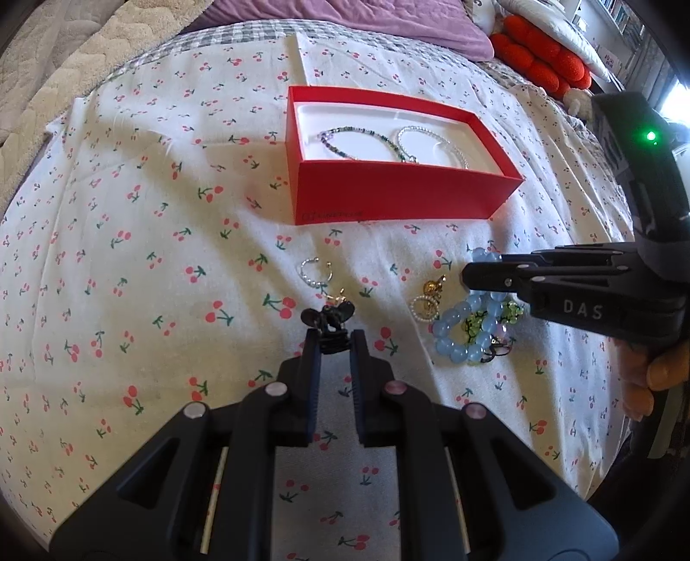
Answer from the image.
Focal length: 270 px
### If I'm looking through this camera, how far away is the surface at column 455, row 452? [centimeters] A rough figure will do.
6 centimeters

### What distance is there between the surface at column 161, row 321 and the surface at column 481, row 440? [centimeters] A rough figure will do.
16 centimeters

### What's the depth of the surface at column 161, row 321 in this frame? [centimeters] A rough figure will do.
13 centimeters

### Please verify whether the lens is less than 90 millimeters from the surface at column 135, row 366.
no

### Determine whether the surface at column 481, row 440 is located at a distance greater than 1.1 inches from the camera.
yes

